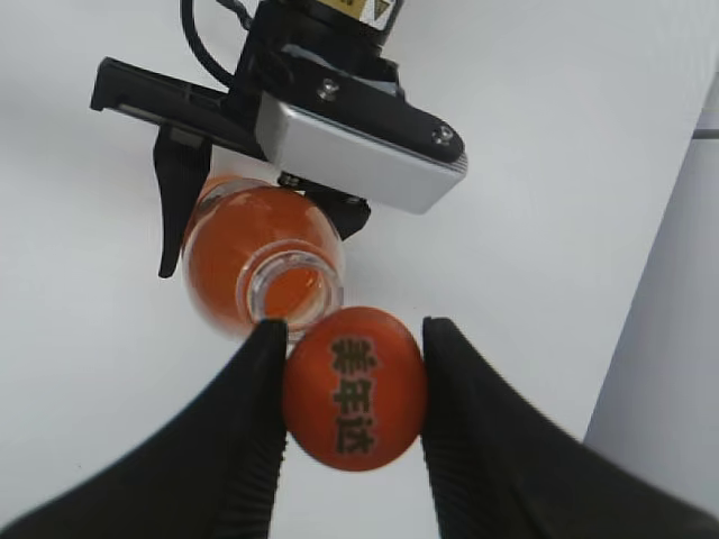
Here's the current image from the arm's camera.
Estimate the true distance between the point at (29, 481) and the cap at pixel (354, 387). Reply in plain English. Straight line: 33.9cm.
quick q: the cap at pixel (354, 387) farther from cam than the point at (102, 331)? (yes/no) No.
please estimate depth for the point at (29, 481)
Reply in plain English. Looks like 34.2cm.
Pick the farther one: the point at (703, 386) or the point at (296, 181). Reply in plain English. The point at (703, 386) is deeper.
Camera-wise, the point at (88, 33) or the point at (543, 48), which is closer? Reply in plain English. Pretty sure it's the point at (88, 33).
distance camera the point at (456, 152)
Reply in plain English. About 19.7cm from the camera.
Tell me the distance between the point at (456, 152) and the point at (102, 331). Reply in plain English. Around 26.4cm.
